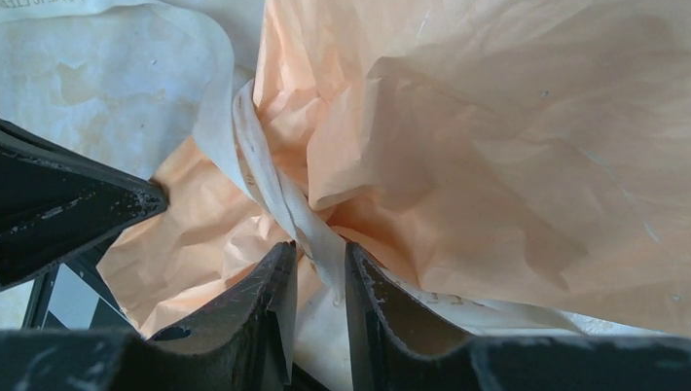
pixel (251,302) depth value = 9 centimeters
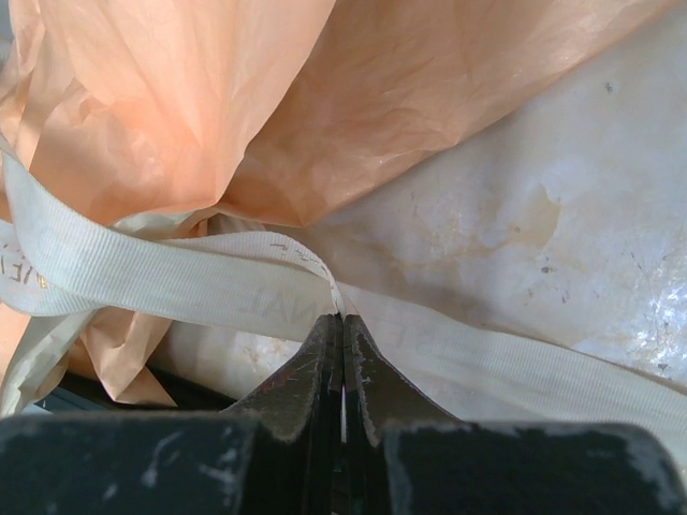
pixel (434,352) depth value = 17 centimeters
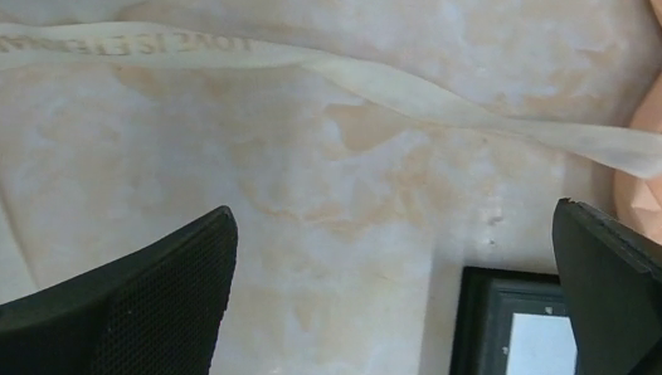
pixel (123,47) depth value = 27 centimeters
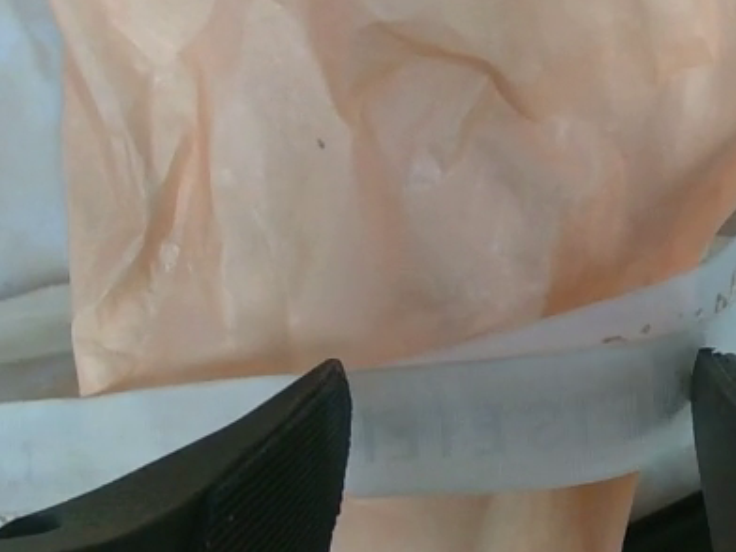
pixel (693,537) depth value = 20 centimeters
